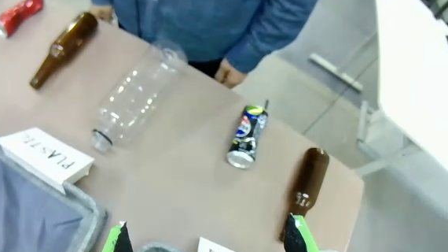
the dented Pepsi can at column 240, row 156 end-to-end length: 12 cm
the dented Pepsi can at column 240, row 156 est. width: 4 cm
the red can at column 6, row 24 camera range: 48 cm
